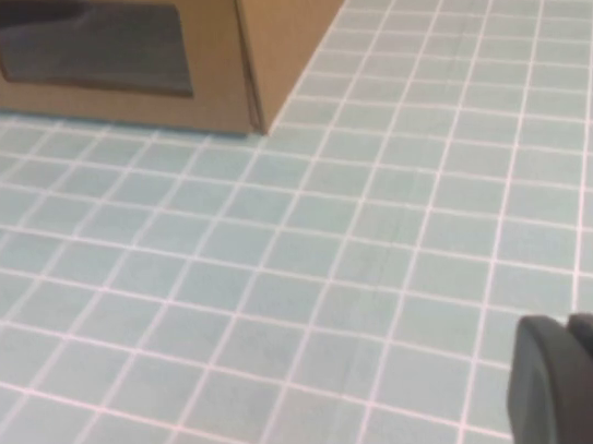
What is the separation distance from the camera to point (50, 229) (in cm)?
48.3

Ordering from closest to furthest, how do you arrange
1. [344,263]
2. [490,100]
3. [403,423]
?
[403,423], [344,263], [490,100]

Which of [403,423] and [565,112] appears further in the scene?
[565,112]

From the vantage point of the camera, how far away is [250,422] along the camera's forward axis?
343 mm

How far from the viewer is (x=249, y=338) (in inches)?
15.17

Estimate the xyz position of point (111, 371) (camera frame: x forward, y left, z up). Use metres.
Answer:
(0.379, 0.105, -0.086)

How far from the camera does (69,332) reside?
1.332 feet

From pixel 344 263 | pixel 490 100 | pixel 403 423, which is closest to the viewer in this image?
pixel 403 423

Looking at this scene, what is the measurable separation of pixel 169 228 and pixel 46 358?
12.2 centimetres

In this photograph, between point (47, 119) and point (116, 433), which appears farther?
point (47, 119)

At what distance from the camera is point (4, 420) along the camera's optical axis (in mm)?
362

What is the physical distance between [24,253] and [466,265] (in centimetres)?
30.1

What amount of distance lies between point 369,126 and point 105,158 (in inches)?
8.50

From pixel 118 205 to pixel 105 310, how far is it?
10.4 cm

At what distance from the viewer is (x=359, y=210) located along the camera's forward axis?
0.460m

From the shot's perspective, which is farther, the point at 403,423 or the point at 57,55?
the point at 57,55

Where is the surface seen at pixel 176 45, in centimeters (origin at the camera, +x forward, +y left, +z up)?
(50.3, 9.0, 13.3)

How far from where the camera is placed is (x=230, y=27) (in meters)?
0.477

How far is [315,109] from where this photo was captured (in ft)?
1.845

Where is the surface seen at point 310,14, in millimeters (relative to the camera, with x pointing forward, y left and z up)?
(602, -13, 187)

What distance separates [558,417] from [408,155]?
0.434m

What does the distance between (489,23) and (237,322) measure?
1.346ft

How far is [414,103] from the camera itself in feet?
1.812
